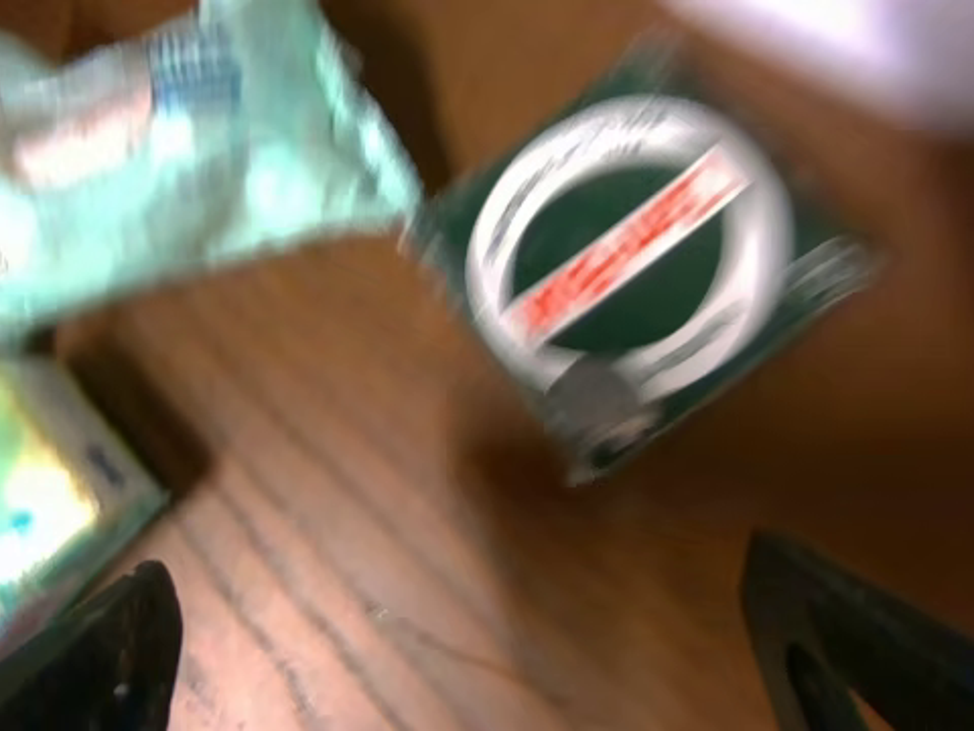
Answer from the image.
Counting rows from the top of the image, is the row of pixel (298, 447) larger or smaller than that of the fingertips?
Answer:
The row number is smaller for pixel (298, 447).
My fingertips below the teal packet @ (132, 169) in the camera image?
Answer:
Yes.
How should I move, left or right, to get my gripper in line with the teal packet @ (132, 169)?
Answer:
It's left for the teal packet @ (132, 169).
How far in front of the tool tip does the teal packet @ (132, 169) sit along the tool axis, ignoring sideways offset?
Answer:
Still 66 millimetres.
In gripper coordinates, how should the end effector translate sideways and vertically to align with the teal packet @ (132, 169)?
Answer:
Go 63 millimetres to the left and 51 millimetres up.
